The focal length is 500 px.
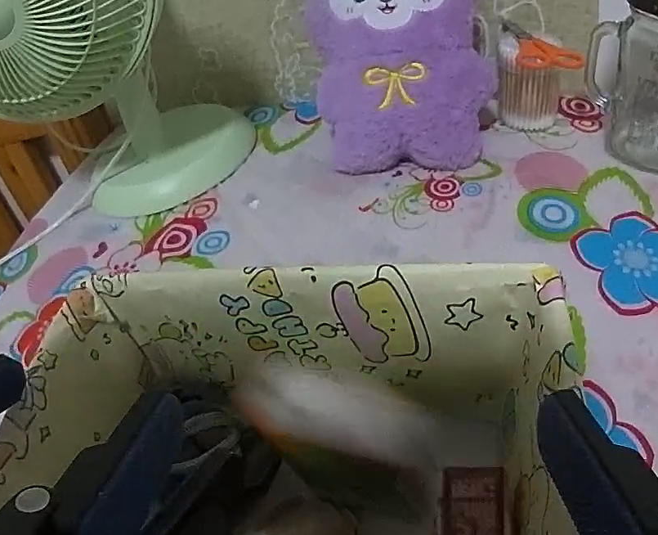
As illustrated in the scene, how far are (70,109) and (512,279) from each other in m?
0.34

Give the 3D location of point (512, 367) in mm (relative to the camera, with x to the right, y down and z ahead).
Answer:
(71, 39, 185)

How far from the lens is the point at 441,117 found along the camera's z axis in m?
0.35

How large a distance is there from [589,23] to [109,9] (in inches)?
15.95

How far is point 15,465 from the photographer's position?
151 mm

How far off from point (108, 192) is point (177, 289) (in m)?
0.28

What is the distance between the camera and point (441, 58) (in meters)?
0.34

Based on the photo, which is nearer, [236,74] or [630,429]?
[630,429]

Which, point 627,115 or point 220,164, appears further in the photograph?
point 220,164

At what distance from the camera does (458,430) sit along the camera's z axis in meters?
0.21

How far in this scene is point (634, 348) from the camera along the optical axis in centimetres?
23.3

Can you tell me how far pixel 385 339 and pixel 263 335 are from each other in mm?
49

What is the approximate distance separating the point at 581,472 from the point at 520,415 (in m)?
0.09

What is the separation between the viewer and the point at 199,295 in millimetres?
191

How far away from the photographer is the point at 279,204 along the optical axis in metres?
0.39

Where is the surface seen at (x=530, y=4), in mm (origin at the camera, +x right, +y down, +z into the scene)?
(182, -241, 388)

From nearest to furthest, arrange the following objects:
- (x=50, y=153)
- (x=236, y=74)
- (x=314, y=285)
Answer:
1. (x=314, y=285)
2. (x=236, y=74)
3. (x=50, y=153)

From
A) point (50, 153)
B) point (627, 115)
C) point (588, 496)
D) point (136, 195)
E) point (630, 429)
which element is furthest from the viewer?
point (50, 153)

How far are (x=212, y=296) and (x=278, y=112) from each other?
0.35 m

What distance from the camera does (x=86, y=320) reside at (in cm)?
19.8

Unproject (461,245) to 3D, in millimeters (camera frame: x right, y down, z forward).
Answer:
(85, -14, 318)

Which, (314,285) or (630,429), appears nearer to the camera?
(314,285)

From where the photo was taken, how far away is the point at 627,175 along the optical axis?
13.18 inches
